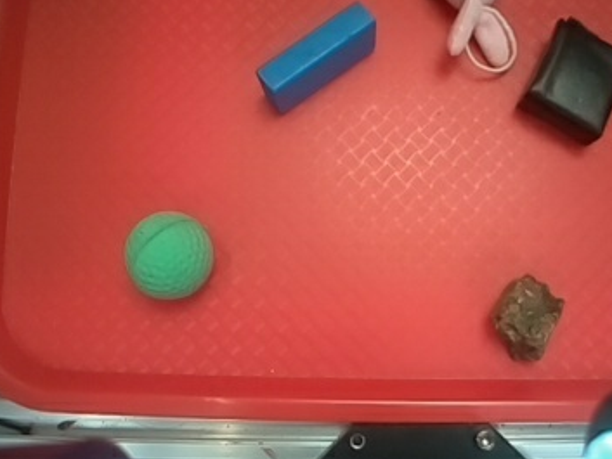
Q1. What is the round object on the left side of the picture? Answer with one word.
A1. ball

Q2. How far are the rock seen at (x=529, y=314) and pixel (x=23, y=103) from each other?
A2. 27.5 centimeters.

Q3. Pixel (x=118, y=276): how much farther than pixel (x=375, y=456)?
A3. 4.0 centimeters.

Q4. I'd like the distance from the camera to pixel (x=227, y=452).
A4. 27.7 centimeters.

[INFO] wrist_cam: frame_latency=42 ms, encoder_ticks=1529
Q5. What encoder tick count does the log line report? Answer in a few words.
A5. 1529 ticks

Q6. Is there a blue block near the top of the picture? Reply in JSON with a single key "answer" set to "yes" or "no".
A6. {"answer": "yes"}

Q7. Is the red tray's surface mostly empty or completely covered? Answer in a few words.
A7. mostly empty

